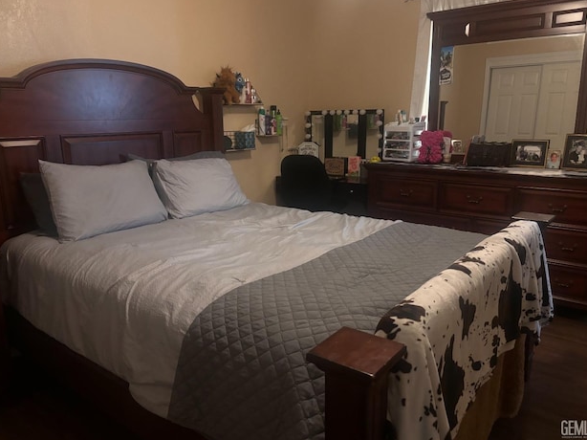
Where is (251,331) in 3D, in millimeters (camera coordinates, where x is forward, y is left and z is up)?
(1203, 114, -304)

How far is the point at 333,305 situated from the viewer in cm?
129

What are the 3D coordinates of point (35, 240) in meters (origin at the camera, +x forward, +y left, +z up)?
(2.07, 1.22, -0.10)

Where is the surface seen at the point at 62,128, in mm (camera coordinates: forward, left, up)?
(2371, 1246, 493)

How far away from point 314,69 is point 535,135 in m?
2.01

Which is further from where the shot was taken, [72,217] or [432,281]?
[72,217]

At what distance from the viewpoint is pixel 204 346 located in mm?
1253

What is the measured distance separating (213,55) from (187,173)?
1.15 meters

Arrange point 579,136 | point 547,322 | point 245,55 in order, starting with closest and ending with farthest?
1. point 547,322
2. point 579,136
3. point 245,55

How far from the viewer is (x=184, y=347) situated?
129cm

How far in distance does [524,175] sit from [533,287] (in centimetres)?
132

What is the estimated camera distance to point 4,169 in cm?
218

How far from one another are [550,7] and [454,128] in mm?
1001

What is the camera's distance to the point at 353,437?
893 millimetres

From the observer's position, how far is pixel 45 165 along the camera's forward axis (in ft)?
7.01

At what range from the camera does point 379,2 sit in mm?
3664

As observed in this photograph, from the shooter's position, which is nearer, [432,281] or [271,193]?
[432,281]

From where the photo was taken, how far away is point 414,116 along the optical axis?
3.60 meters

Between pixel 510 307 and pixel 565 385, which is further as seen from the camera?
pixel 565 385

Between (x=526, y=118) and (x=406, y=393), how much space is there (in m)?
2.86

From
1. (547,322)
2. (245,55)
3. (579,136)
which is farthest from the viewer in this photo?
(245,55)

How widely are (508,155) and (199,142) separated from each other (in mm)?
2210

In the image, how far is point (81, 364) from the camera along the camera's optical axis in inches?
69.4
